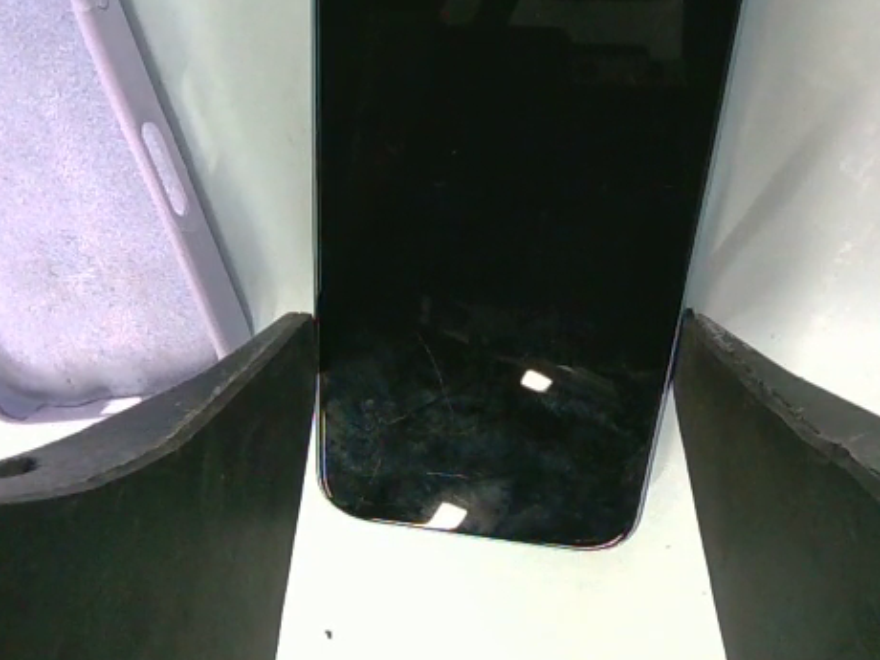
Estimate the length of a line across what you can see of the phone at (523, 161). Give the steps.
Real span ≈ 7.3 cm
Edges: (316, 143), (706, 178)
Span in the image = √((706 − 316)² + (178 − 143)²) = 392 px
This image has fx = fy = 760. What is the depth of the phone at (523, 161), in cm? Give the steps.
Depth = focal length × real span / span in the image = 760 × 7.3 / 392 = 14.2 cm
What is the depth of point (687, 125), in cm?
13.4
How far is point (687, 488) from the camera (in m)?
0.166
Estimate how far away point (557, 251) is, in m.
0.145
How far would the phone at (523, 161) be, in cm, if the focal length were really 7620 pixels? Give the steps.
Depth = focal length × real span / span in the image = 7620 × 7.3 / 392 = 141.9 cm
